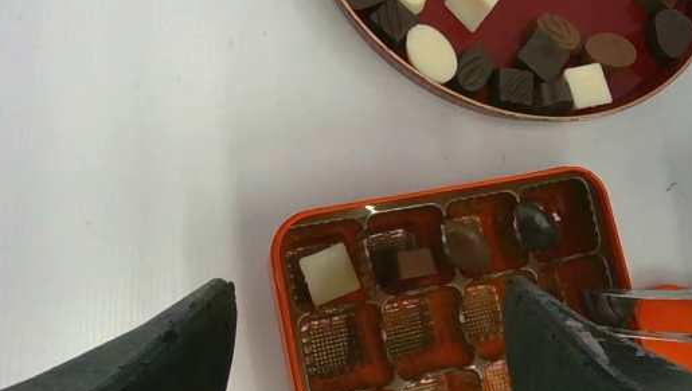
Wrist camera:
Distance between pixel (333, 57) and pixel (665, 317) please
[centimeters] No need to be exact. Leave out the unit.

27

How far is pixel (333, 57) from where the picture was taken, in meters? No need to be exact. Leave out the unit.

0.36

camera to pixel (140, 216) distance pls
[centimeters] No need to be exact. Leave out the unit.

32

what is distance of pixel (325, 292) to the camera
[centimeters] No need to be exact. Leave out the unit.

31

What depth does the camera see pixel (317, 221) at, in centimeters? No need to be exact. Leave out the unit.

30

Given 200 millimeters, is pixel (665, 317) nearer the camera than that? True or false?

False

